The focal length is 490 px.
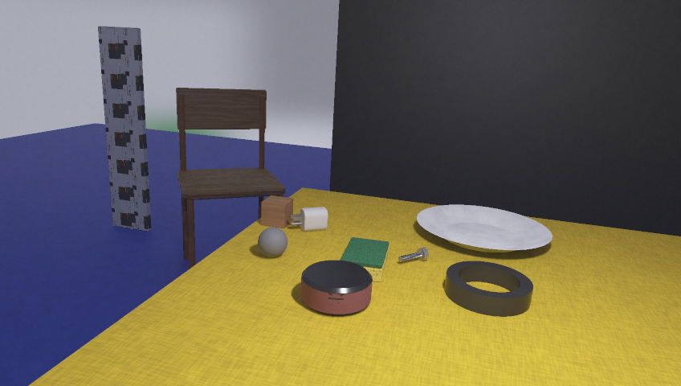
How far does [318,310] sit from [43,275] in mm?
2156

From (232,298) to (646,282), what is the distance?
0.572 meters

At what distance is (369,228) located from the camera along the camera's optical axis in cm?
84.6

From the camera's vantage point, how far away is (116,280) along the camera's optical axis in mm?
2239

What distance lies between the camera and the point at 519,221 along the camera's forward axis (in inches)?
34.57

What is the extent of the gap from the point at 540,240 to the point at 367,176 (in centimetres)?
58.0

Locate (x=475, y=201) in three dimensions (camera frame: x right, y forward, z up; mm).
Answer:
(339, 1243, -21)

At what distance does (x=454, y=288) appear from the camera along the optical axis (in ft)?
1.983

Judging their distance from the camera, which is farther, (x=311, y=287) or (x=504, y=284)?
(x=504, y=284)

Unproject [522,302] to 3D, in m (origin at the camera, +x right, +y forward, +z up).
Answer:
(0.216, 0.585, -0.130)

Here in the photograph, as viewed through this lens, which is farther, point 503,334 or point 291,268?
point 291,268

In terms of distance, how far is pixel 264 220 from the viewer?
0.829 metres

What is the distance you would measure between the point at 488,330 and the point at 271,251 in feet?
1.003

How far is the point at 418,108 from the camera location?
1.221 metres

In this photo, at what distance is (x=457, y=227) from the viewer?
0.863 metres

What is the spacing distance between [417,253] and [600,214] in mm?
680

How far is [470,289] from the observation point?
59.1 centimetres

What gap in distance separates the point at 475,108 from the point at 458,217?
390mm

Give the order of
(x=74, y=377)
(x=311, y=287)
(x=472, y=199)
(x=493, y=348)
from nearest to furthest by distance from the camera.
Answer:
(x=74, y=377), (x=493, y=348), (x=311, y=287), (x=472, y=199)

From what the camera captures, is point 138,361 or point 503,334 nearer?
point 138,361

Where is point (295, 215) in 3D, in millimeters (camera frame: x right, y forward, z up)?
(-75, 814, -36)

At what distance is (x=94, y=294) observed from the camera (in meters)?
2.102

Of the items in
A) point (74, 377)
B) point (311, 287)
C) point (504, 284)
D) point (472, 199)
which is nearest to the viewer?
point (74, 377)
